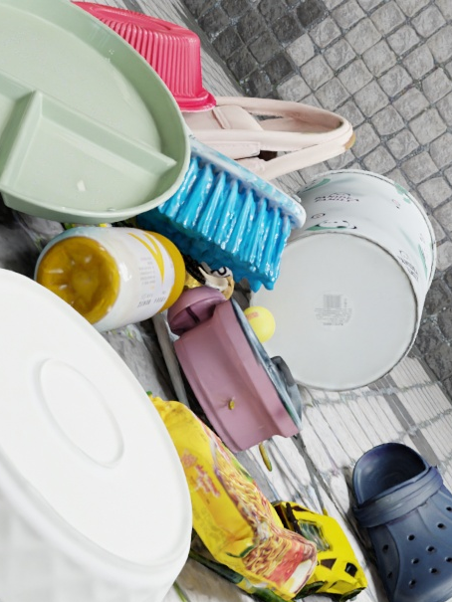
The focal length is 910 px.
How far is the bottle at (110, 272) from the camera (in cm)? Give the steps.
Edge pixels: (34, 279), (185, 279)
Real span across the line of sight ~ 10.7 cm
Span in the image = 185 - 34 = 151 px
Depth = focal length * real span / span in the image = 910 * 10.7 / 151 = 64.5 cm
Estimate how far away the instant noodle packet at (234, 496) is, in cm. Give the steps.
Edge pixels: (150, 397), (309, 578)
Real span across the line of sight ~ 14.8 cm
Span in the image = sqrt((309 - 150)**2 + (578 - 397)**2) = 241 px
Depth = focal length * real span / span in the image = 910 * 14.8 / 241 = 55.9 cm
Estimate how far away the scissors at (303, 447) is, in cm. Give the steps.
Edge pixels: (279, 356), (326, 515)
Real span across the line of sight ~ 14.6 cm
Span in the image = sqrt((326 - 279)**2 + (515 - 356)**2) = 166 px
Depth = focal length * real span / span in the image = 910 * 14.6 / 166 = 80.0 cm
